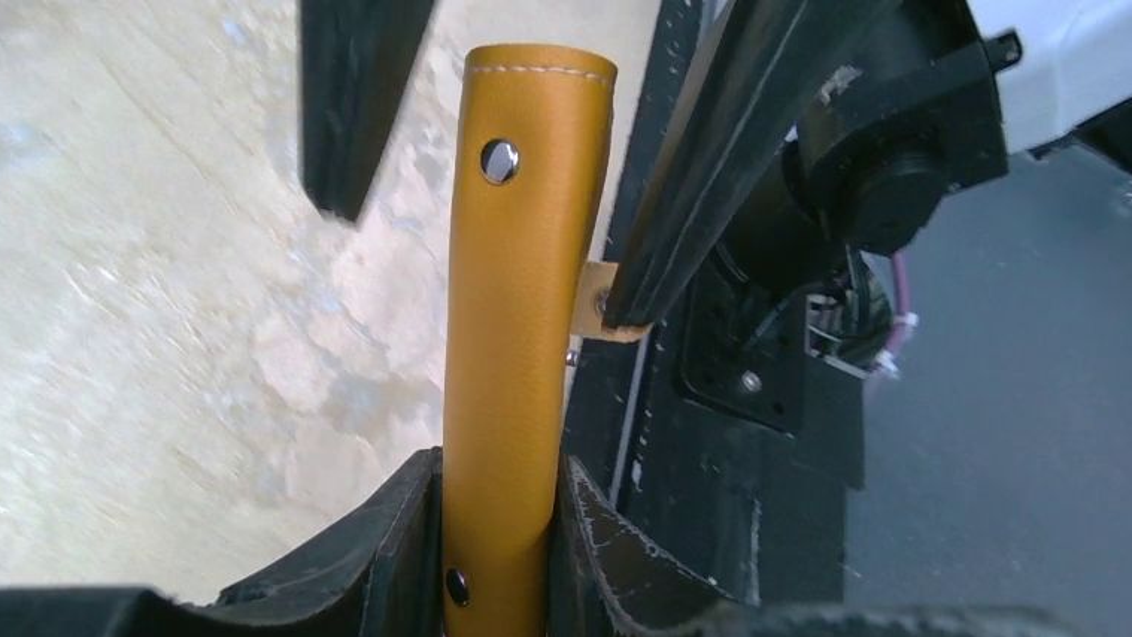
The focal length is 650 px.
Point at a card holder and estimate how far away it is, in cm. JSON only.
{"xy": [500, 343], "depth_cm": 10.1}
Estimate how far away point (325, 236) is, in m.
0.28
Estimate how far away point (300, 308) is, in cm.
26.5
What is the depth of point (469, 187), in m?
0.10
